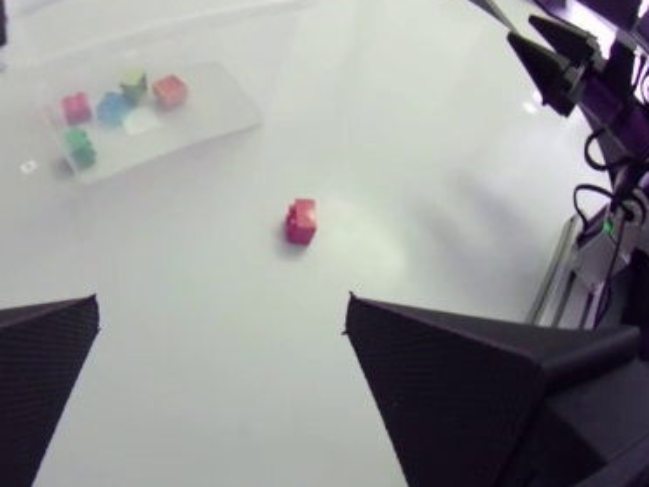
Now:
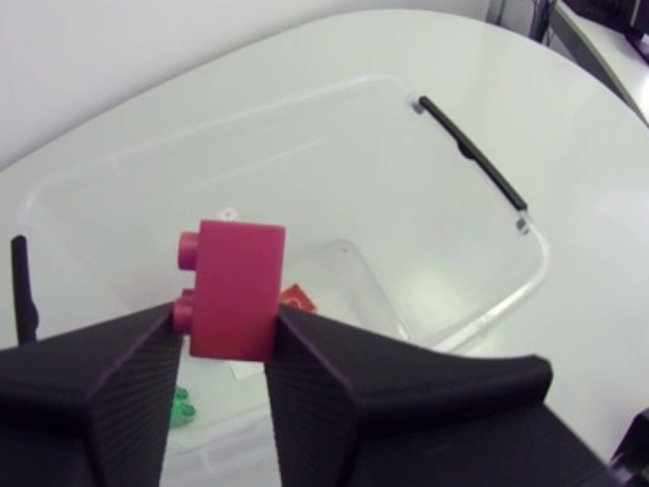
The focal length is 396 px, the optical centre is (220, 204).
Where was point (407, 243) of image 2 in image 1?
[264, 66]
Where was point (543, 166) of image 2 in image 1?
[394, 38]
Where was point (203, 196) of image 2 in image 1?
[112, 1]
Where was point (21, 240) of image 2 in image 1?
out of view
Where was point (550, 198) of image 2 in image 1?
[397, 56]
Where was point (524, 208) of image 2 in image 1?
out of view
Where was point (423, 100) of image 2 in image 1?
out of view
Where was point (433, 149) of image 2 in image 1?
out of view
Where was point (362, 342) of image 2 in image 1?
on the gripper
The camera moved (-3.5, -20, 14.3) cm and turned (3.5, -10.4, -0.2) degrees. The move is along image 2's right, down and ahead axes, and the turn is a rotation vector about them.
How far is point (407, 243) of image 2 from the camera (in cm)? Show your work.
In image 1: (264, 66)
Lens distortion: too large to triangulate
Depth by eye: about 37.4 cm
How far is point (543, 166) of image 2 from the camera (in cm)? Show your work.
In image 1: (394, 38)
Lens distortion: too large to triangulate
Depth by eye: about 41.0 cm
